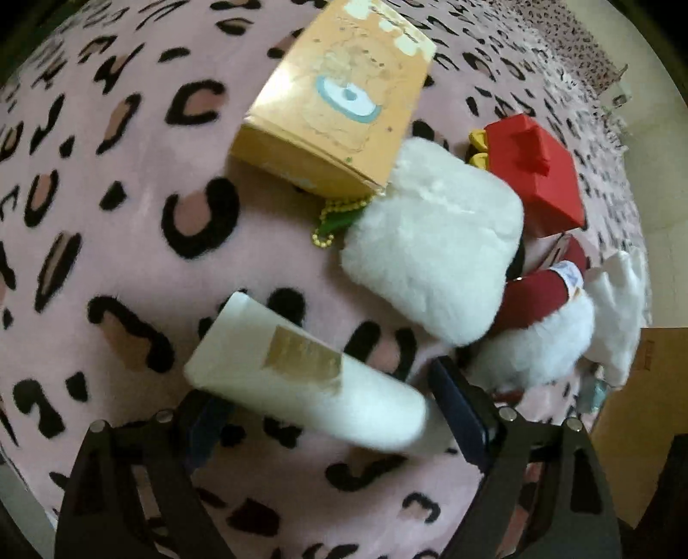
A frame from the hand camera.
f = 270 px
Question: what is distance between the red box near (538, 172) and the orange box near (336, 99)
Answer in m. Roughly is fine.
Answer: 0.09

Question: What's the distance to the red box near (538, 172) from the camera position? Answer in m. Roughly is fine.
Answer: 0.08

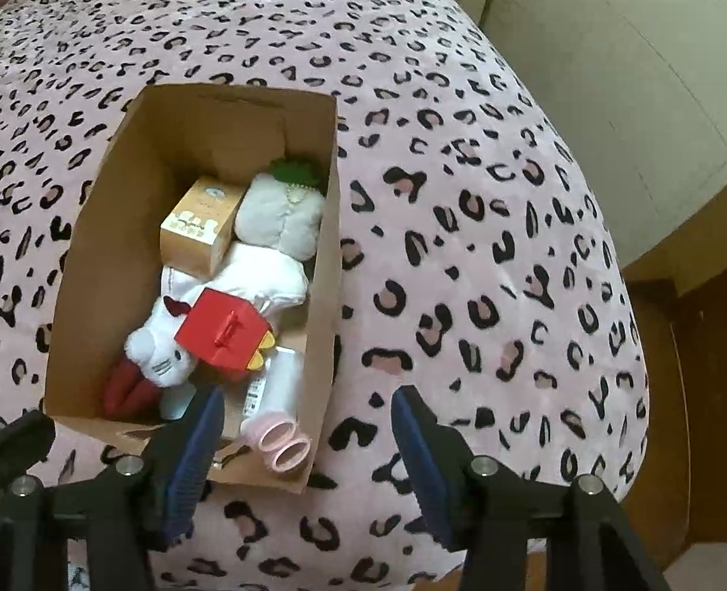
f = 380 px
Question: what is distance between the open cardboard box near (90, 259) and the pink leopard-print bedspread near (468, 234)
Answer in m. Roughly is fine.
Answer: 0.35

Question: What's the distance to the pink leopard-print bedspread near (468, 234) from the camera position? Answer in m. Roughly is fine.
Answer: 0.39

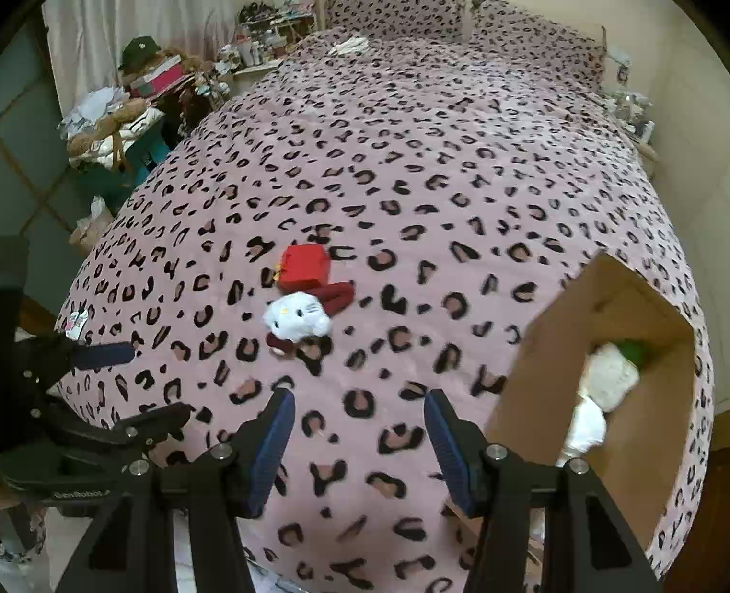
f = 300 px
Question: what is distance between the red box near (304, 266) and the open cardboard box near (545, 367)
Answer in m. Roughly is fine.
Answer: 0.28

Question: What's the distance to the plush near (297, 315) from the camera position? Answer in m. Roughly is fine.
Answer: 0.31

